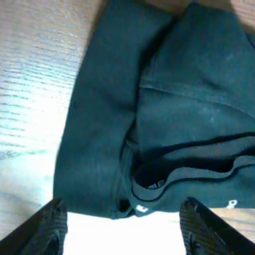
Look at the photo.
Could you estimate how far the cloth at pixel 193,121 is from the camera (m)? Approx. 0.193 meters
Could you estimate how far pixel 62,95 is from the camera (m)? Approx. 0.198 meters
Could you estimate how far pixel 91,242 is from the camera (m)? Approx. 0.273 meters
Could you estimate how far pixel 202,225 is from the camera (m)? Approx. 0.072 meters
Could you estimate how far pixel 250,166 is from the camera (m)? Approx. 0.207 meters
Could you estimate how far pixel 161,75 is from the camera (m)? Approx. 0.170 meters
